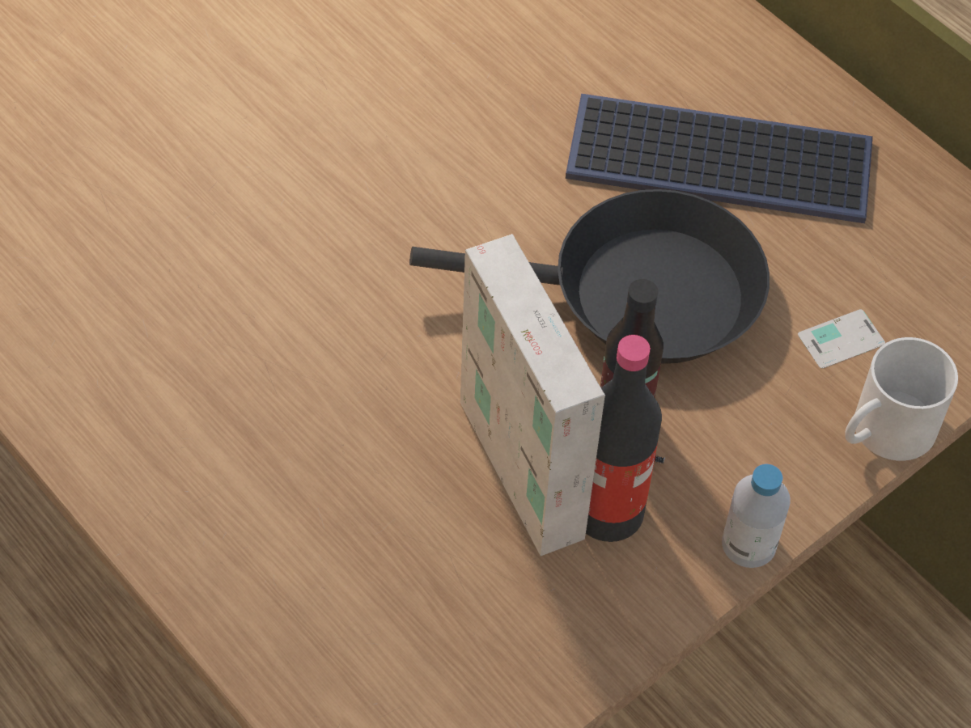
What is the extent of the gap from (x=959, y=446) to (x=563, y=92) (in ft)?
2.61

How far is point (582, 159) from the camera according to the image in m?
2.39

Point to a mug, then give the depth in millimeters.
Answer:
(909, 384), 2207 millimeters

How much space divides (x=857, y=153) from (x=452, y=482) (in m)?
0.67

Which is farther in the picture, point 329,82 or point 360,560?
point 329,82

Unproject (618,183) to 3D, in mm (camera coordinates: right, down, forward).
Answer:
(158, -215, 2378)

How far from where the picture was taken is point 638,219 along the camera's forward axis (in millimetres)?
2337

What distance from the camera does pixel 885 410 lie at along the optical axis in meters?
2.12

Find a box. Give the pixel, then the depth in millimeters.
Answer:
[528,394], 1934 millimeters

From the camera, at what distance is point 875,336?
227.0 centimetres

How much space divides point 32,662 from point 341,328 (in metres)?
0.98

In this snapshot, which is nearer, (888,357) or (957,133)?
(888,357)

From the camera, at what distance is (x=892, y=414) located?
2.11m

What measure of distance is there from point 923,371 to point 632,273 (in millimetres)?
352

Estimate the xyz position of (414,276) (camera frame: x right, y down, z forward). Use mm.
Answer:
(-81, -101, 2300)

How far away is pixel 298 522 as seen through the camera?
6.924 feet

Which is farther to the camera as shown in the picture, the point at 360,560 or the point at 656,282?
the point at 656,282

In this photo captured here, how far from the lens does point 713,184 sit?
2.37 metres

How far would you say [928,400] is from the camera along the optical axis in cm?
220.3
